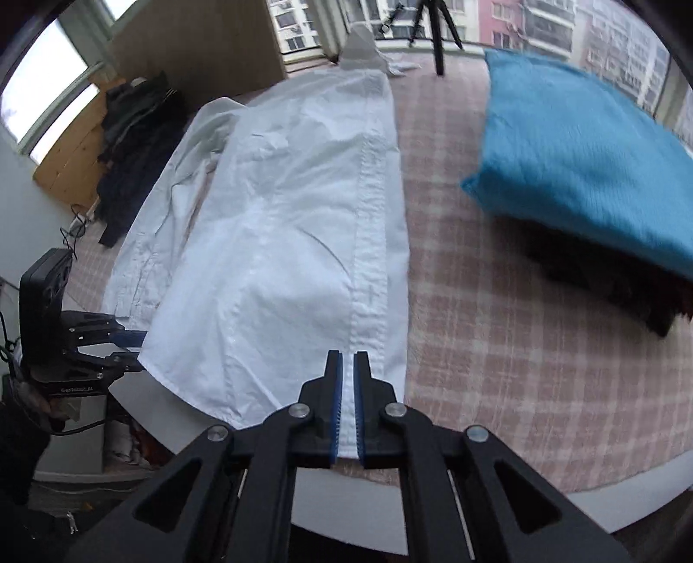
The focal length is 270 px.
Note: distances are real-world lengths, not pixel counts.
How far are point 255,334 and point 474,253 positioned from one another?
0.595 feet

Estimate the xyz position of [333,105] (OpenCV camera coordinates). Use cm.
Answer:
(-1.7, -25.0, 30.0)

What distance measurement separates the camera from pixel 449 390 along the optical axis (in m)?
0.162

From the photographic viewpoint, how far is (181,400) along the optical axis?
197mm

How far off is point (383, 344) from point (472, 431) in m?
0.112

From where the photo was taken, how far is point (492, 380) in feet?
0.520

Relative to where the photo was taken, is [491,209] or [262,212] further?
[262,212]

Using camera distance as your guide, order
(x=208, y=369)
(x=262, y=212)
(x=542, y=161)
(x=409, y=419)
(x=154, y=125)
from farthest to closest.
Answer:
(x=154, y=125) > (x=262, y=212) > (x=208, y=369) > (x=542, y=161) > (x=409, y=419)

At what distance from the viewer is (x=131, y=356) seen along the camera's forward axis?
187mm

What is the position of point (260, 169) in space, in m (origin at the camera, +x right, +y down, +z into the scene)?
(-0.095, -0.131, 0.262)

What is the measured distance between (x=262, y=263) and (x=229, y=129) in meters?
0.250

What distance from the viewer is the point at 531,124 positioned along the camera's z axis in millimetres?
136

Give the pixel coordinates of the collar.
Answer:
(359,47)

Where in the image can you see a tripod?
(438, 30)

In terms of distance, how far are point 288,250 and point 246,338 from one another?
7.6 cm

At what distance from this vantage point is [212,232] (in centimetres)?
23.5

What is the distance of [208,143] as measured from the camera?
0.327 m

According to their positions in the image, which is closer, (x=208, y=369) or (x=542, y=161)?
(x=542, y=161)

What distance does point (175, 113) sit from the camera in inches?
16.59
